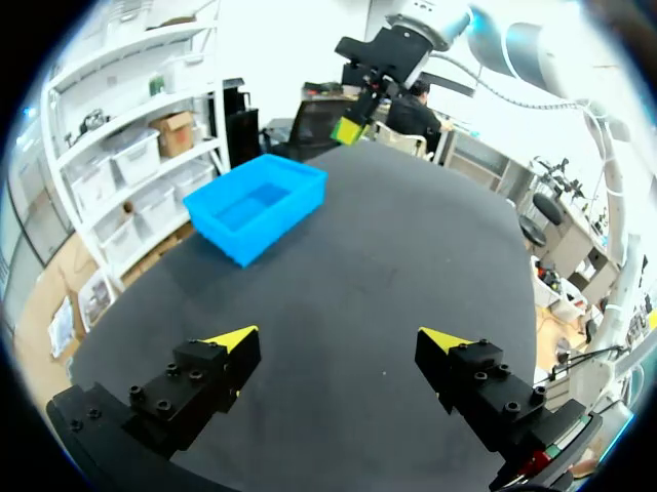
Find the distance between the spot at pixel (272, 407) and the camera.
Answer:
Depth: 7.2 inches.
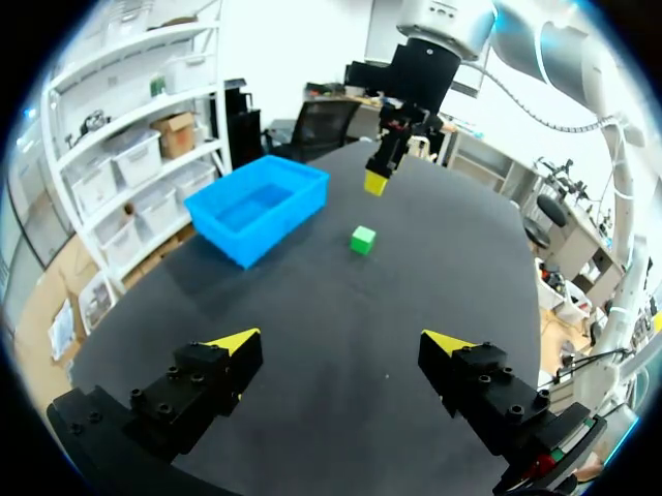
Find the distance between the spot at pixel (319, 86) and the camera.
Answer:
Depth: 77.5 inches.
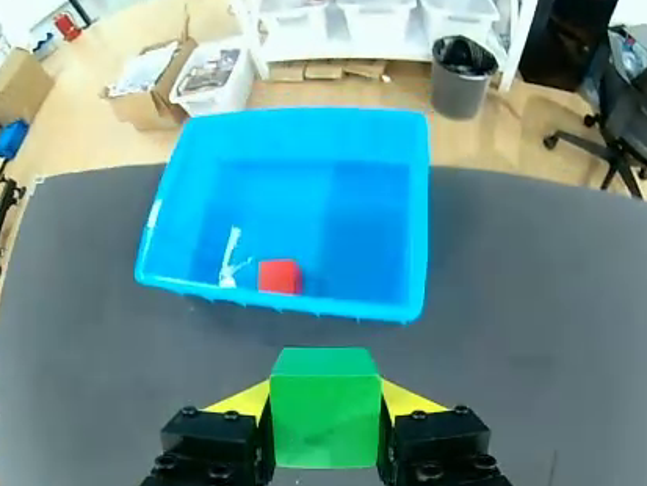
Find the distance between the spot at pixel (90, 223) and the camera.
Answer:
Depth: 14.3 inches.
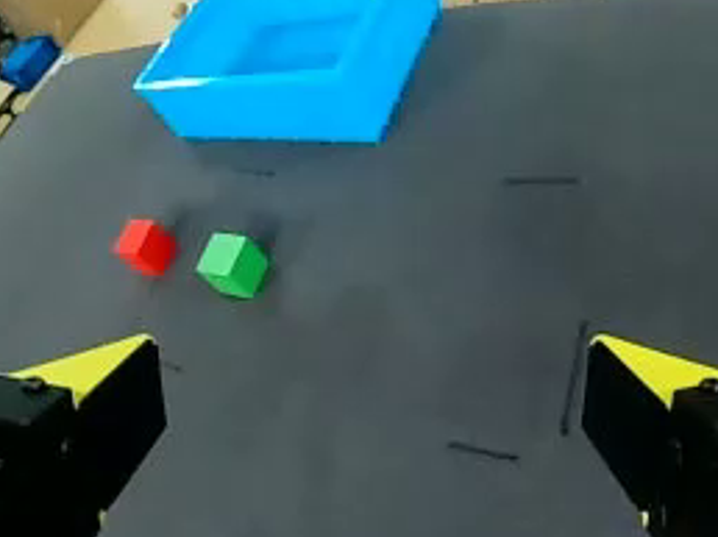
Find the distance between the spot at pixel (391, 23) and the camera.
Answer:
Depth: 15.4 inches.
